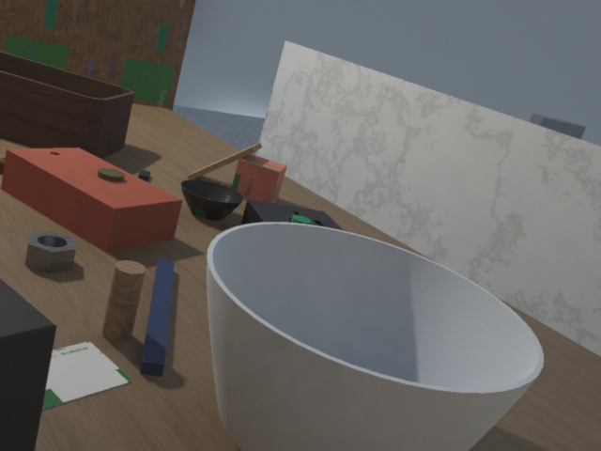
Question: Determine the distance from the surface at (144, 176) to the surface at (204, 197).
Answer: Approx. 9.6 cm

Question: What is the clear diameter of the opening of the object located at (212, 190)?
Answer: Approx. 7.7 cm

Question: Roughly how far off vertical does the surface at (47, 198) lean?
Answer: Approx. 0°

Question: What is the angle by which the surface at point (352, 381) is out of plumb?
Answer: Approx. 12°

